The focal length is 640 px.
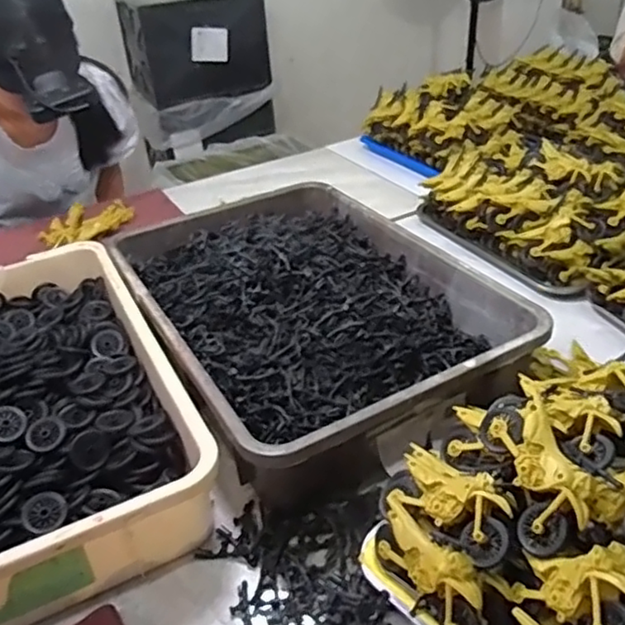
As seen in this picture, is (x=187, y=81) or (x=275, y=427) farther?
(x=187, y=81)

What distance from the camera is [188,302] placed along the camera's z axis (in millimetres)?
814

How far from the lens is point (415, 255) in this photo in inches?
33.53

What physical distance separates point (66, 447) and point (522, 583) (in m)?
0.429

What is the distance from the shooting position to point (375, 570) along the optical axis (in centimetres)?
52.5

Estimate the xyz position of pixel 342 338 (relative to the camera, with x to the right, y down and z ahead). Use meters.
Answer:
(0.036, 0.031, 0.754)

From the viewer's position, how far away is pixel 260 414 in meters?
0.666

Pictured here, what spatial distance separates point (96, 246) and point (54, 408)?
0.961ft

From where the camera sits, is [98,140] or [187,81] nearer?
[98,140]

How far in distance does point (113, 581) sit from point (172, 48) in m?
1.996

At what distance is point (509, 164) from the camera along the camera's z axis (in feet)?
3.401

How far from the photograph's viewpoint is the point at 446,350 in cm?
73.9

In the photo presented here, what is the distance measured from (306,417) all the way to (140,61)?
75.59 inches

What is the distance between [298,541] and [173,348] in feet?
0.779

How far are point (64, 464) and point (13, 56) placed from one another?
646mm

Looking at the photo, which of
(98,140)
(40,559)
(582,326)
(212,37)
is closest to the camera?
(40,559)

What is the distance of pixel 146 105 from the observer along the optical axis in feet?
7.068

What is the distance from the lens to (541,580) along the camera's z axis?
45.0 cm

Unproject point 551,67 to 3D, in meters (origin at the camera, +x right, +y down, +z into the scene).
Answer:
(0.526, -0.541, 1.401)

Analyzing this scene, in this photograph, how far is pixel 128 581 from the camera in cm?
54.8

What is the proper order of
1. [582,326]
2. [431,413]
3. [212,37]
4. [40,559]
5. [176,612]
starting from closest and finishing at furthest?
[40,559]
[176,612]
[431,413]
[582,326]
[212,37]

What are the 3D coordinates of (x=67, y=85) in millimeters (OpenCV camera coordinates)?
(-379, -351, 981)

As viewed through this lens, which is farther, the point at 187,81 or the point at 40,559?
the point at 187,81
